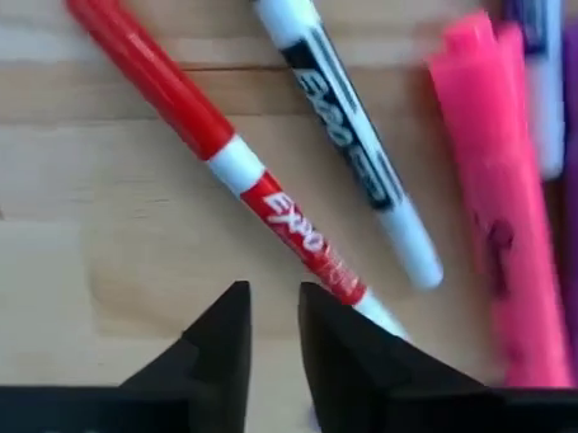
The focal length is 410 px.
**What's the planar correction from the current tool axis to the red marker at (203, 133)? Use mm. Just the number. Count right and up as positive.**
-20, 43

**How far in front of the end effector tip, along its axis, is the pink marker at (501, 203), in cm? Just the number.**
0.8

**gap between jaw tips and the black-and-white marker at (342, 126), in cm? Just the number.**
4.9

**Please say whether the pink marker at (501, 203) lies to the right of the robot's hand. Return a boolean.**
True

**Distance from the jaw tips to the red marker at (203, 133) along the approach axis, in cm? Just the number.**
1.1

